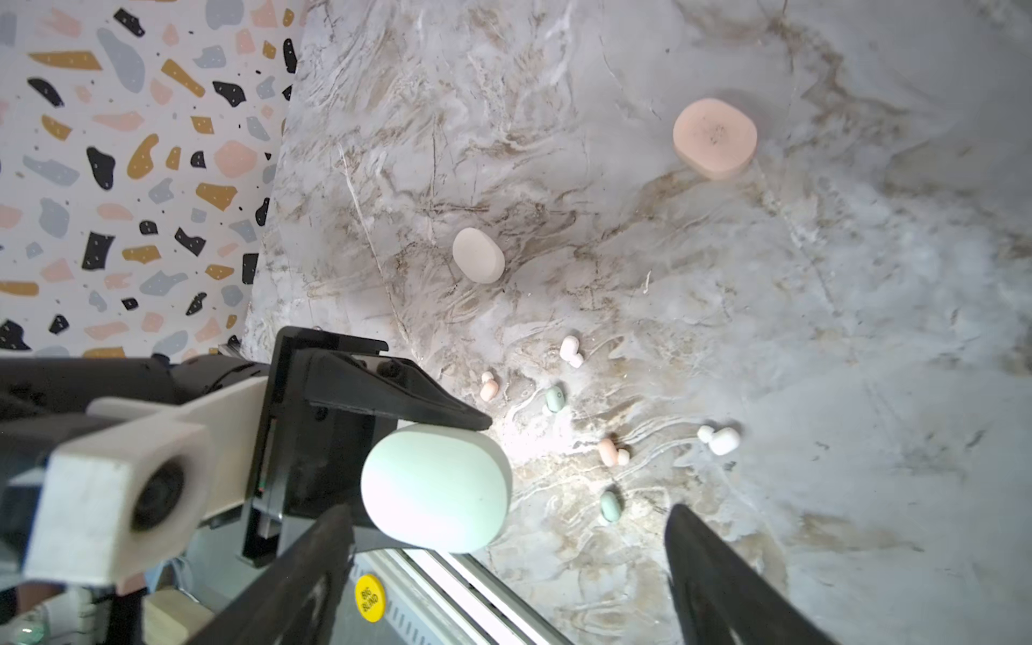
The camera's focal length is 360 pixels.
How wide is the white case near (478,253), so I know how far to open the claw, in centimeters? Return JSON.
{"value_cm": 4.5}
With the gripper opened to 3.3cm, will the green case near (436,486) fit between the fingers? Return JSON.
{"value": false}
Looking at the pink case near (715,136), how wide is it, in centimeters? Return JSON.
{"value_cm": 6.1}
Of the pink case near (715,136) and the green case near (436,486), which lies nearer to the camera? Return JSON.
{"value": "green case"}
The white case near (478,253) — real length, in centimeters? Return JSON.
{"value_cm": 6.3}
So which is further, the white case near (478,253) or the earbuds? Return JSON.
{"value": "white case"}
